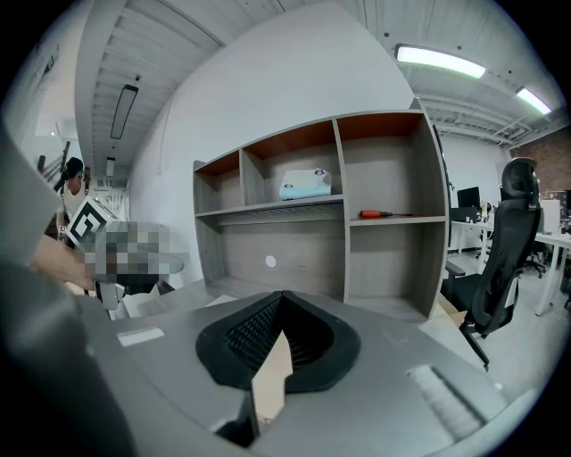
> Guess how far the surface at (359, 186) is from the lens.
38.9 centimetres
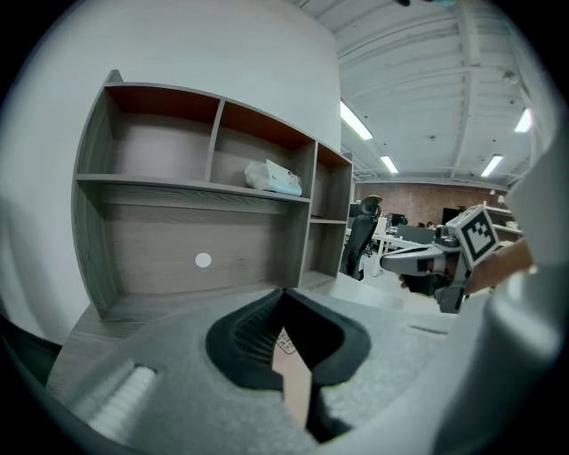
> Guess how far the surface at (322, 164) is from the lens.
60.7 centimetres
